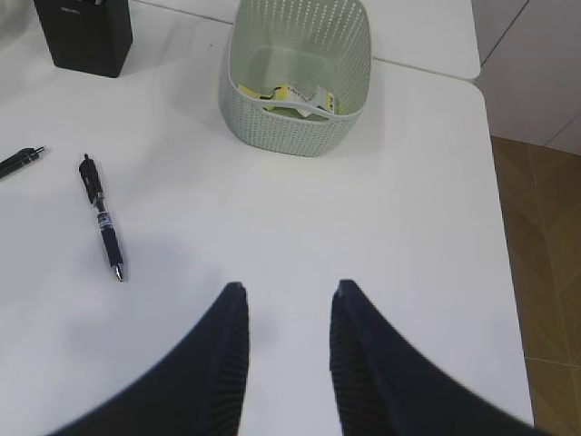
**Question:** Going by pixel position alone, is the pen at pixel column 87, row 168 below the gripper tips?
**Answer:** no

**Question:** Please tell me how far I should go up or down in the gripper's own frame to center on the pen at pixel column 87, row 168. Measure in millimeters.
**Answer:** down: 86

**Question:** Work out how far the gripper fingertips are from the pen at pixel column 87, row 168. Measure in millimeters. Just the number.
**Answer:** 399

